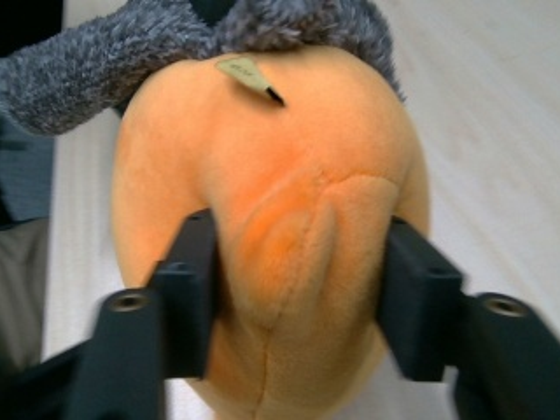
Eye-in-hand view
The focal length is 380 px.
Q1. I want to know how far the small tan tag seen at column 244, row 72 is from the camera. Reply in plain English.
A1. From the viewpoint of this photo, the small tan tag seen at column 244, row 72 is 0.105 m away.

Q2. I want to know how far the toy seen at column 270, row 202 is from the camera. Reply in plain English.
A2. From the viewpoint of this photo, the toy seen at column 270, row 202 is 0.077 m away.

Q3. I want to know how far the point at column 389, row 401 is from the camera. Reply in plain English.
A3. From the viewpoint of this photo, the point at column 389, row 401 is 0.157 m away.

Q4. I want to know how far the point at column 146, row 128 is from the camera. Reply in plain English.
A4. From the viewpoint of this photo, the point at column 146, row 128 is 0.098 m away.

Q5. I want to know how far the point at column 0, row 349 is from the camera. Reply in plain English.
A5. From the viewpoint of this photo, the point at column 0, row 349 is 0.250 m away.

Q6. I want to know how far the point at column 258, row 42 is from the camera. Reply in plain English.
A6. From the viewpoint of this photo, the point at column 258, row 42 is 0.098 m away.

